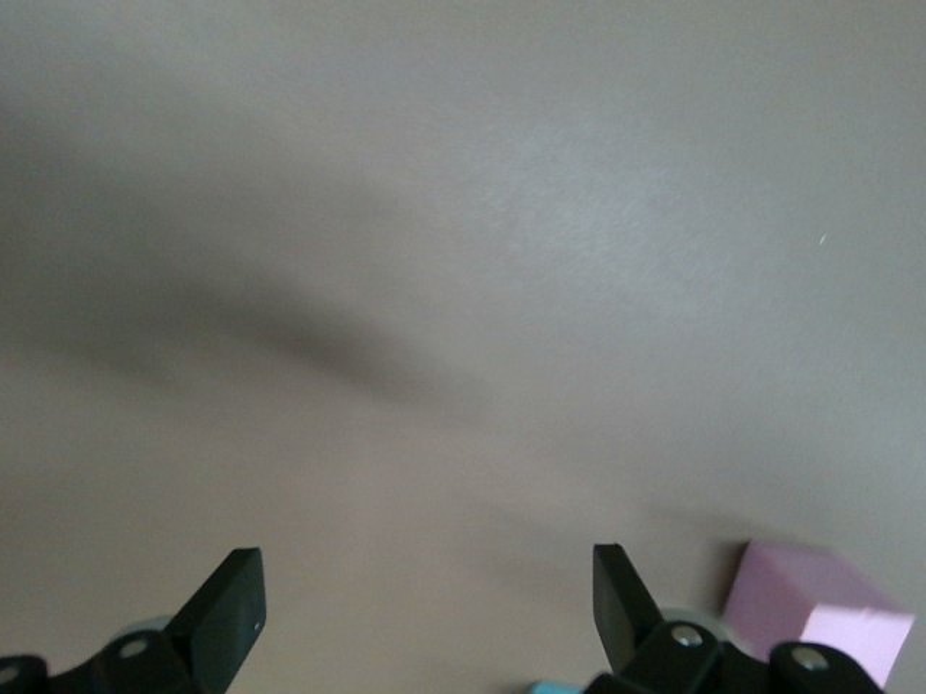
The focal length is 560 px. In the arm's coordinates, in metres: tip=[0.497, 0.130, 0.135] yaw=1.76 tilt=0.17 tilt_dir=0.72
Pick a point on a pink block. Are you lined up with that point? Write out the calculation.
Pink block: pixel (796, 593)
Spot straight below the gripper: (420, 394)
Error right in the picture ≈ 0.199 m
Error up in the picture ≈ -0.109 m
Picture right, in the arm's axes = (cos(yaw), sin(yaw)) = (cos(1.76), sin(1.76)) = (-0.188, 0.982)
Picture up, in the arm's axes = (-sin(yaw), cos(yaw)) = (-0.982, -0.188)
Move = error right × picture right + error up × picture up = 0.199 × (-0.188, 0.982) + (-0.109) × (-0.982, -0.188) = (0.070, 0.216) m
Target = tip + move = (0.497, 0.130) + (0.070, 0.216) = (0.567, 0.346) m
Length of the move = √(0.070² + 0.216²) = 0.227 m
Lined up (within 0.02 m)? 0.227 ≥ 0.02, so no
